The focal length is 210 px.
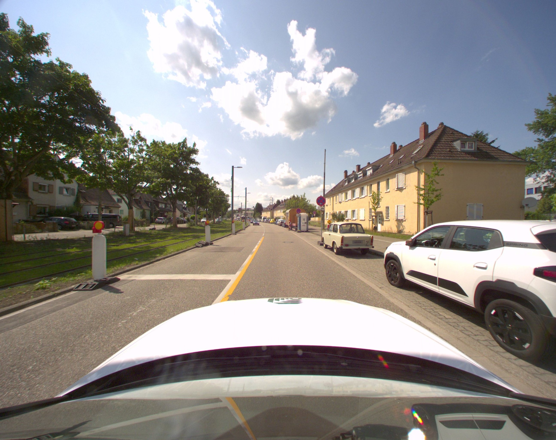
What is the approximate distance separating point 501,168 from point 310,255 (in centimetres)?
1966

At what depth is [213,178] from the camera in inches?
2025

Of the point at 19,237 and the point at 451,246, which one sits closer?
the point at 451,246

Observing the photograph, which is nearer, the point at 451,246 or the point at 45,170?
the point at 451,246

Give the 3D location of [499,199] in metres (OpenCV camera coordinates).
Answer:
(17.95, -1.59, 17.15)

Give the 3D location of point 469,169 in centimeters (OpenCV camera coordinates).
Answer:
(1541, -400, 1707)

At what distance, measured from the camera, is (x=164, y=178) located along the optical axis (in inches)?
1144

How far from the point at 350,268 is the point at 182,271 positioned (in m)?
5.14

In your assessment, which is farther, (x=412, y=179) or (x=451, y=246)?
(x=412, y=179)

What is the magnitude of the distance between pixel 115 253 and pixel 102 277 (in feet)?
19.7

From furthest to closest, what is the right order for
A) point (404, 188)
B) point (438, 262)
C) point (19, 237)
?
point (404, 188)
point (19, 237)
point (438, 262)

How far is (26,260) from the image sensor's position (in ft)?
26.2

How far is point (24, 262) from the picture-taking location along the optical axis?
7.74 m

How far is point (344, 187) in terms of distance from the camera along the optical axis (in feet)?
112

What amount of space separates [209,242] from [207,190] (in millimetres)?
35857

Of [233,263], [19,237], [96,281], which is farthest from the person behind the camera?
[19,237]

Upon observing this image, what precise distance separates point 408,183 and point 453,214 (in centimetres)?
415

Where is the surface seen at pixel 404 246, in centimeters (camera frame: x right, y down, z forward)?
(261, 57, 443)

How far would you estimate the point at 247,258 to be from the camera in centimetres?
819

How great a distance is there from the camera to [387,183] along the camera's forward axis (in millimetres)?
22010

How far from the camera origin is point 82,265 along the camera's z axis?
7.42 metres

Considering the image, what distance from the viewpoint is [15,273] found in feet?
20.4

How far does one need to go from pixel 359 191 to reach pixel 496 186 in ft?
43.6
